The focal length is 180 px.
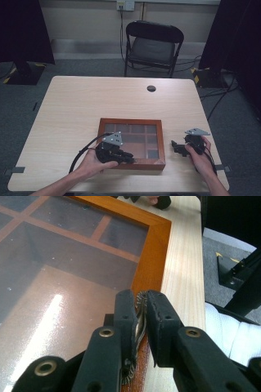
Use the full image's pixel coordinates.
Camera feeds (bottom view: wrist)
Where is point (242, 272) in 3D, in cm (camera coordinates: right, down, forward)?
(87.8, -16.9, 142.6)

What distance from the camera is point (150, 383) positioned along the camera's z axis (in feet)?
0.514

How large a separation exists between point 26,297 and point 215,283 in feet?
4.826

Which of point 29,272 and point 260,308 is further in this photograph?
point 260,308

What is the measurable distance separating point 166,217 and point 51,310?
0.845ft

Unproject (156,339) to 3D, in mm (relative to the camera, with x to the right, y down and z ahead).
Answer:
(12, 21, 80)

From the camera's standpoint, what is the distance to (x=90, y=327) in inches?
6.49

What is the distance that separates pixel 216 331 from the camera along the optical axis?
273 mm

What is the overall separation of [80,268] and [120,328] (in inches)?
5.16

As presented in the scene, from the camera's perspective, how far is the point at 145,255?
15.8 centimetres

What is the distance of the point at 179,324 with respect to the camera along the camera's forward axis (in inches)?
3.03

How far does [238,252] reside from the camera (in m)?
1.748

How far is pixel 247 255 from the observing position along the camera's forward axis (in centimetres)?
177.0

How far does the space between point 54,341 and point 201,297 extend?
18.2 cm

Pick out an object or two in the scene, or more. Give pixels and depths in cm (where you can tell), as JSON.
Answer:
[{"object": "glass-lidded brown wooden box", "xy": [153, 257]}, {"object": "small brass-coloured metal latch", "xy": [138, 318]}, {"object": "pale wooden table", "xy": [183, 273], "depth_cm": 24.7}]

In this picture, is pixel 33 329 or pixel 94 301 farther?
pixel 94 301

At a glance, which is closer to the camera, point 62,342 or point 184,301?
point 62,342

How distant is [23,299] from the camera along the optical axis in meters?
0.160
